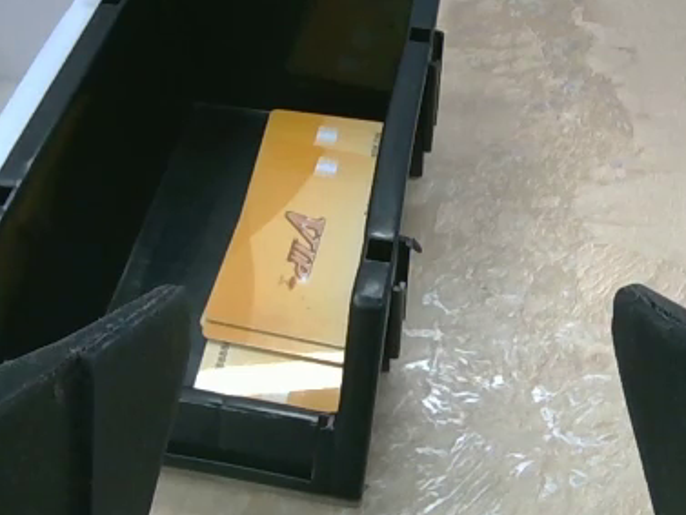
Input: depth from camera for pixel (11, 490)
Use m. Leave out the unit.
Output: 0.09
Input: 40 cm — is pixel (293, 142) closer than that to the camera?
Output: Yep
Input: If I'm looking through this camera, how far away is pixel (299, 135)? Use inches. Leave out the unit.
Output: 12
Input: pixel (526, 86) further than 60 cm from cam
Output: Nope
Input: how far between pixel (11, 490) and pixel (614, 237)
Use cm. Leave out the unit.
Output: 25
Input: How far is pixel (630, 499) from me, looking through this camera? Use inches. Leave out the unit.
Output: 9
